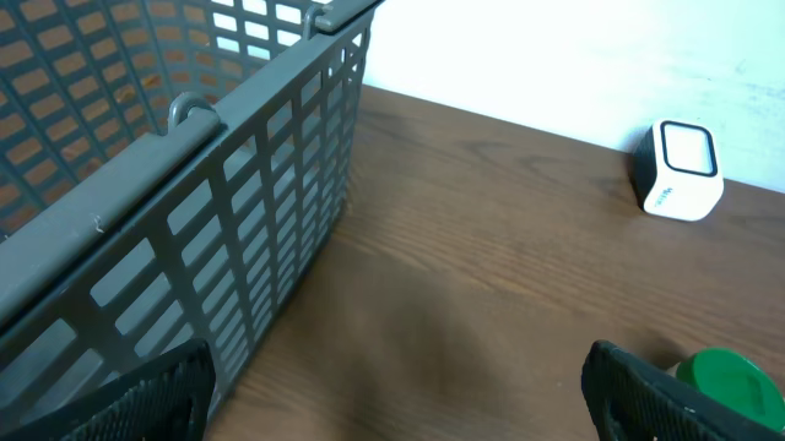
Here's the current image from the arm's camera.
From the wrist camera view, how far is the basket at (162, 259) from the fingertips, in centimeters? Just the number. 11.3
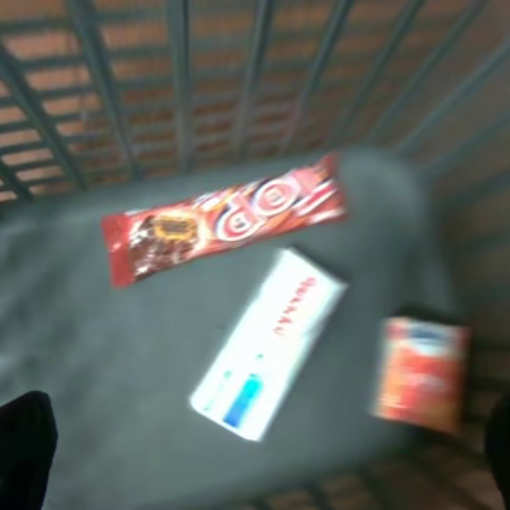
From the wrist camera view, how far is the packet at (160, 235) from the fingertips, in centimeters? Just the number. 24.1
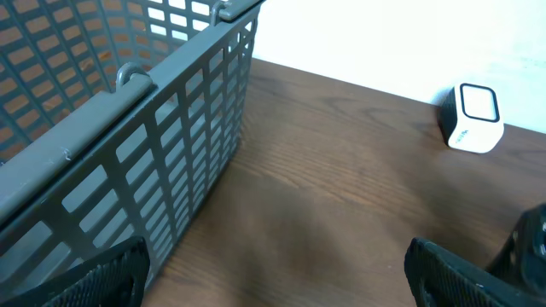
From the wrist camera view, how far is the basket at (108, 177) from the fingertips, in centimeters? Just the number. 10.8
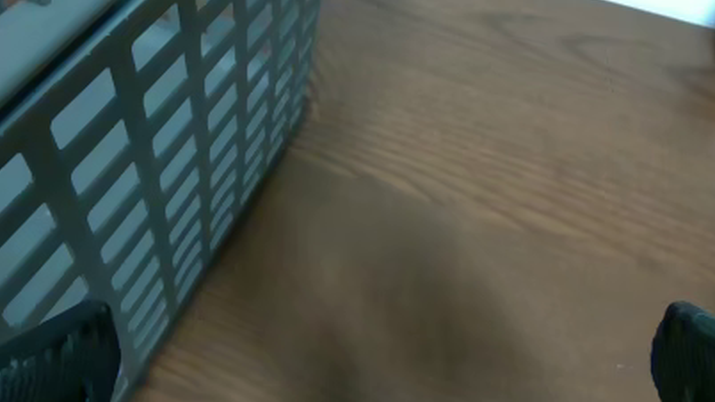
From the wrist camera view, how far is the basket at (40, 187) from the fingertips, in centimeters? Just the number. 11.3
